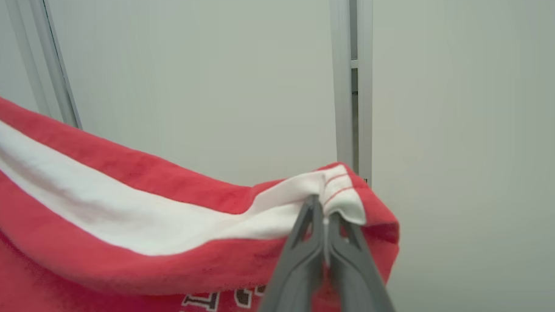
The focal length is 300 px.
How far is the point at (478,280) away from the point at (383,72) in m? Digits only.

0.460

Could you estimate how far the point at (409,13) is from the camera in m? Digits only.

0.441

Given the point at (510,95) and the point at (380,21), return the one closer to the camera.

point at (510,95)

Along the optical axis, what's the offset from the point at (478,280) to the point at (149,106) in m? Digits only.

0.215

